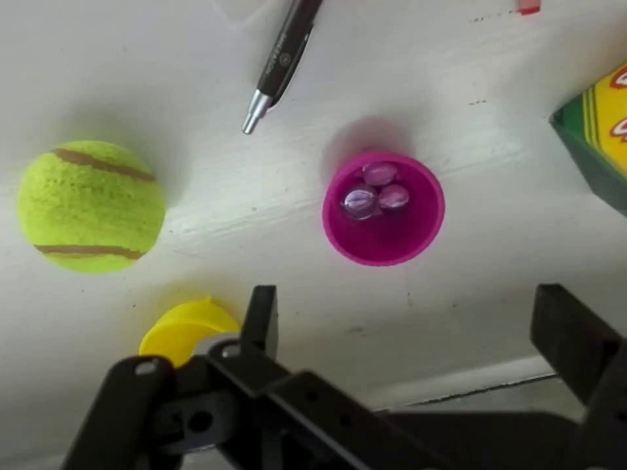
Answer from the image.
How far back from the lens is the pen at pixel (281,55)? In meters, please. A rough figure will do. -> 0.22 m or so.
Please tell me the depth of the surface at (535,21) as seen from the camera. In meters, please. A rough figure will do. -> Estimated at 0.22 m.
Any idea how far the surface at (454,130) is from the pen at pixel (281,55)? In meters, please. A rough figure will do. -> Approximately 0.10 m.
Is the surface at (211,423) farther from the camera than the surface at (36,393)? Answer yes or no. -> no
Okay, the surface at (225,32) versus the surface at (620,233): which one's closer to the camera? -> The surface at (225,32), it seems.
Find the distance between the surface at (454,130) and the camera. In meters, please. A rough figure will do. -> Around 0.25 m.
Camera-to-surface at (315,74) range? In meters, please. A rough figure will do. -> Estimated at 0.23 m.
